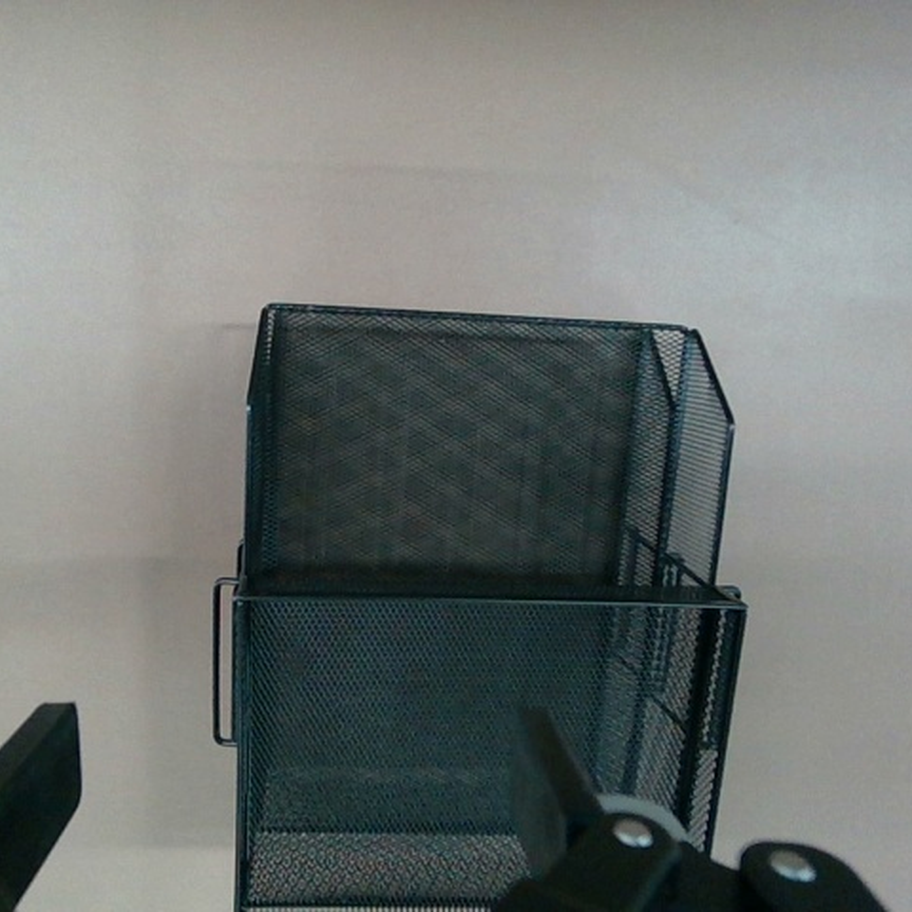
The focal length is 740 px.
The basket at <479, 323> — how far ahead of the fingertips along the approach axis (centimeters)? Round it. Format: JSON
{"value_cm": 32}
